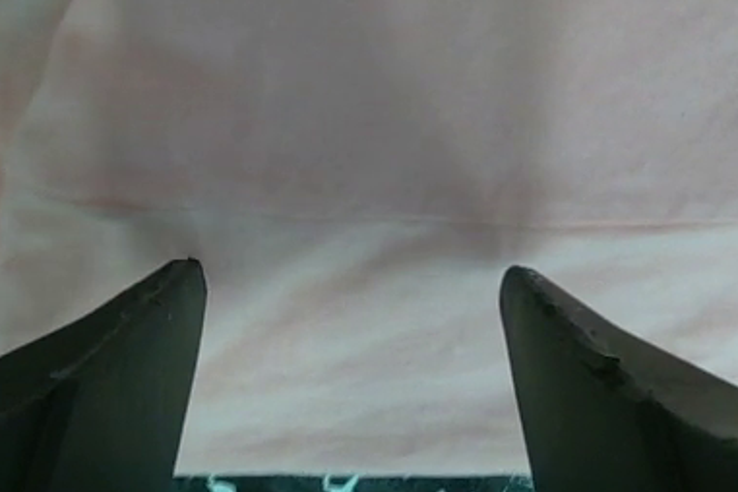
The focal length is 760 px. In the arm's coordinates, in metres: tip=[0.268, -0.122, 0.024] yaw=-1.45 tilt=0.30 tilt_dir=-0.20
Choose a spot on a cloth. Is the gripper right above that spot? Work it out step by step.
Cloth: pixel (372, 12)
Spot straight below the gripper: (345, 235)
Offset right in the image ≈ 0.005 m
Offset up in the image ≈ 0.050 m
Image right, in the arm's axes = (cos(yaw), sin(yaw)) = (cos(-1.45), sin(-1.45)) = (0.121, -0.993)
Image up, in the arm's axes = (-sin(yaw), cos(yaw)) = (0.993, 0.121)
Move = offset right · image right + offset up · image up = 0.005 · (0.121, -0.993) + 0.050 · (0.993, 0.121) = (0.050, 0.001) m
New position = tip + move = (0.268, -0.122) + (0.050, 0.001) = (0.318, -0.121) m
Distance to move = √(0.050² + 0.001²) = 0.050 m
Lined up (within 0.02 m)? 0.050 ≥ 0.02, so no
